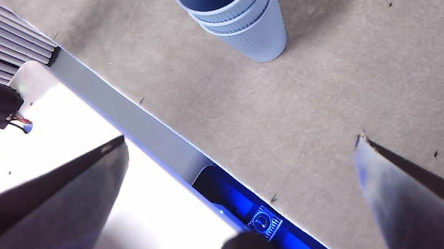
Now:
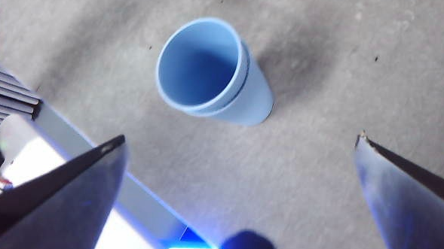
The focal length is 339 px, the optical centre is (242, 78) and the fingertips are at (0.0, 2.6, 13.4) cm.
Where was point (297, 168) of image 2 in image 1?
[311, 103]
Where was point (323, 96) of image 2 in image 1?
[338, 39]
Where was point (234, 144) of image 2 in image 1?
[252, 83]
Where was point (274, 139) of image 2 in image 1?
[289, 78]
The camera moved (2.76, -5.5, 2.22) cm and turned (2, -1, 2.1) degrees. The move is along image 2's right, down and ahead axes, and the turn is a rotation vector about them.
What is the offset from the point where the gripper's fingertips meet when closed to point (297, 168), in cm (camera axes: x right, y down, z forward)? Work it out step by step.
Same point in image 1: (311, 103)
Lens distortion: small
Corrected for the turn = (311, 103) rotated by (-2, 1, -2.1) degrees = (319, 112)
Parallax in y = 112 − 168 = -56 px
Pixels from centre = 112 − 78 = 34 px
Depth = (focal length × move down − pixels from centre × move ahead) ÷ parallax = (339 × (-5.5) − 34 × 2.22) ÷ (-56) = (-1864.5 − 75.48) ÷ (-56) = -1939.98 ÷ (-56) = 34.6 cm
Right of the camera = (x − centre x) × depth ÷ focal length = (297 − 242) × 34.6 ÷ 339 = 5.6 cm
Down from the camera = (y − centre y) × depth ÷ focal length = (168 − 78) × 34.6 ÷ 339 = 9.2 cm
From the fingertips = (right, down, depth) − fingertips = (5.6, 9.2, 34.6) − (0.0, 2.6, 13.4) = (5.6, 6.6, 21.2) cm
Between the fingers? no
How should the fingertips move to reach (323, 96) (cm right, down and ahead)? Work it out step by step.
Same point in image 1: (338, 39)
Lens distortion: small
Corrected for the turn = (338, 39) rotated by (-2, 1, -2.1) degrees = (343, 47)
Parallax in y = 47 − 96 = -49 px
Pixels from centre = 47 − 78 = -31 px
Depth = (focal length × move down − pixels from centre × move ahead) ÷ parallax = (339 × (-5.5) − (-31) × 2.22) ÷ (-49) = (-1864.5 − (-68.82)) ÷ (-49) = -1795.68 ÷ (-49) = 36.6 cm
Right of the camera = (x − centre x) × depth ÷ focal length = (323 − 242) × 36.6 ÷ 339 = 8.7 cm
Down from the camera = (y − centre y) × depth ÷ focal length = (96 − 78) × 36.6 ÷ 339 = 1.9 cm
From the fingertips = (right, down, depth) − fingertips = (8.7, 1.9, 36.6) − (0.0, 2.6, 13.4) = (8.7, -0.7, 23.2) cm
Between the fingers? no
